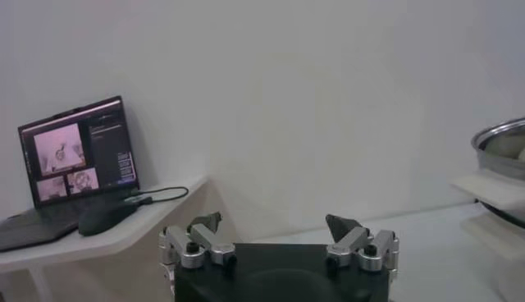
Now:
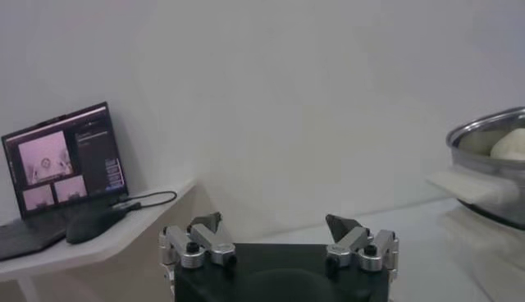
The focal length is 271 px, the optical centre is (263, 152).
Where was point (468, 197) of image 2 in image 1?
[497, 202]
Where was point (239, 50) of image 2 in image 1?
[255, 46]
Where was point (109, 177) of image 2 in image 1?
[121, 171]
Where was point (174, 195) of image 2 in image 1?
[185, 191]
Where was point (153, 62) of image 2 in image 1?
[169, 57]
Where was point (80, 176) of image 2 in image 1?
[93, 169]
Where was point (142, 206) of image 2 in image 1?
[153, 201]
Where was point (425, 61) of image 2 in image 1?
[447, 61]
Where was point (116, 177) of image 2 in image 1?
[127, 171]
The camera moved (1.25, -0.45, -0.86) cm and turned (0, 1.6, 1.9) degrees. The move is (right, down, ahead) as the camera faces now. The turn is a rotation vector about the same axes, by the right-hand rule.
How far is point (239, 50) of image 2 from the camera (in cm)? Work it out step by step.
Match in image 1: (255, 46)
Lens distortion: small
Corrected for the turn = (255, 46) rotated by (0, -1.6, -1.9) degrees = (244, 46)
Disparity in x = 244 - 239 = 5 px, too small to triangulate
Depth by eye ≈ 63.7 cm
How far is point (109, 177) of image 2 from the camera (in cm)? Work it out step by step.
Match in image 1: (121, 171)
Lens distortion: small
Corrected for the turn = (121, 171) rotated by (0, -1.6, -1.9) degrees = (112, 176)
Disparity in x = 112 - 109 = 3 px, too small to triangulate
Depth by eye ≈ 69.8 cm
